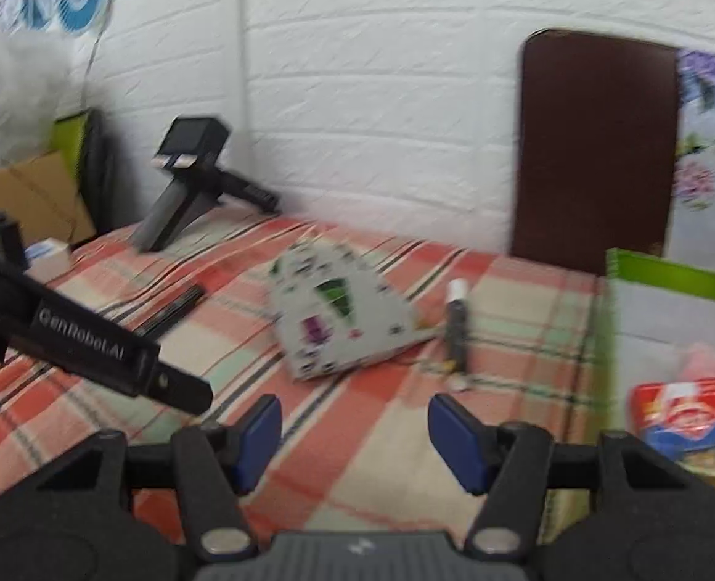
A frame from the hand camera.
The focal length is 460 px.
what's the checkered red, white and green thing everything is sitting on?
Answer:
It's a plaid cloth covering the table.
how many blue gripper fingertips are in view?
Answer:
There are two blue fingertips.
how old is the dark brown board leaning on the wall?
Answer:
can't tell from the photo
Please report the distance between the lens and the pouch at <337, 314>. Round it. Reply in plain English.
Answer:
The distance between the lens and the pouch at <337, 314> is 12 inches.
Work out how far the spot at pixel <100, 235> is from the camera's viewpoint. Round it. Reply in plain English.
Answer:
Along the camera's viewing axis, the spot at pixel <100, 235> is 28 inches out.
